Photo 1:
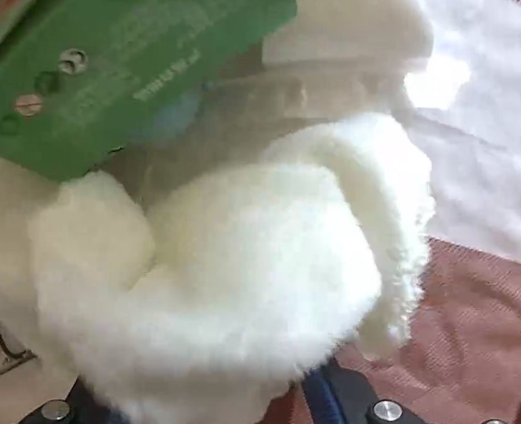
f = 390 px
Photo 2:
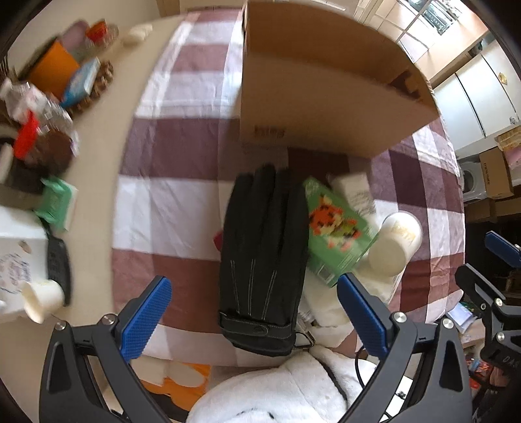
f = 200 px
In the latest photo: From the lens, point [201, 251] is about 27 cm away.
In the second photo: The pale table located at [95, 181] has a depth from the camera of 26 cm.
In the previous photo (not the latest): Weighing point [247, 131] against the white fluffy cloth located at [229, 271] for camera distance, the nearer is the white fluffy cloth located at [229, 271].
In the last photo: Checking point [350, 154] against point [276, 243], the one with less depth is point [276, 243].
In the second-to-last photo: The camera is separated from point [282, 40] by 12 cm.
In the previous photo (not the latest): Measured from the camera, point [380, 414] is 8 cm away.
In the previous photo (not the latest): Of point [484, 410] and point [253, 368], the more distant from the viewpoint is point [484, 410].
